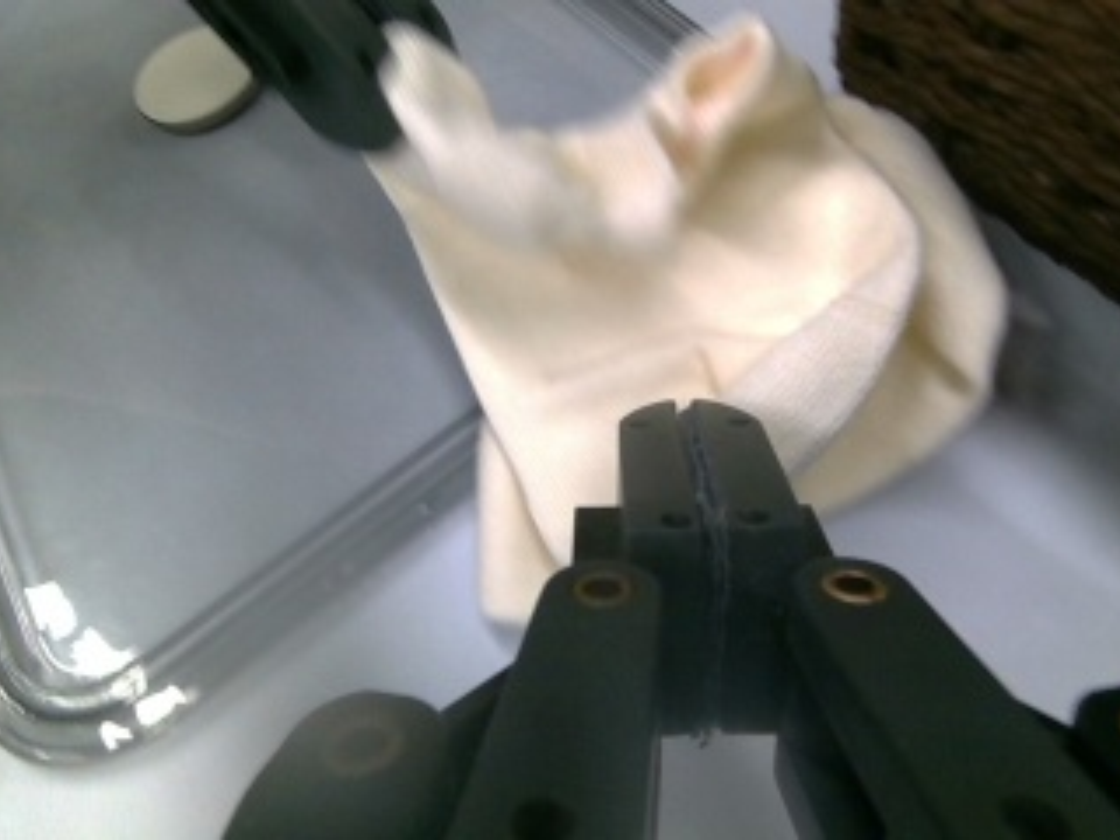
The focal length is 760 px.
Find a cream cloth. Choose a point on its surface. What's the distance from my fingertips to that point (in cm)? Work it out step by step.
Where the fingertips would meet: pixel (678, 462), depth ≈ 11.2 cm
Cream cloth: pixel (677, 253), depth ≈ 10.9 cm
Forward = object depth − fingertip depth = 10.9 − 11.2 = -0.3 cm
Right of the fingertips ≈ 0.0 cm
Down from the fingertips ≈ -3.0 cm
Total distance = √(forward² + right² + down²) = √((-0.3)² + 0.0² + (-3.0)²) = 3.0 cm
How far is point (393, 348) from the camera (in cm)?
16.2
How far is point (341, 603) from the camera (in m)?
0.139
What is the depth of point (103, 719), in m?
0.137
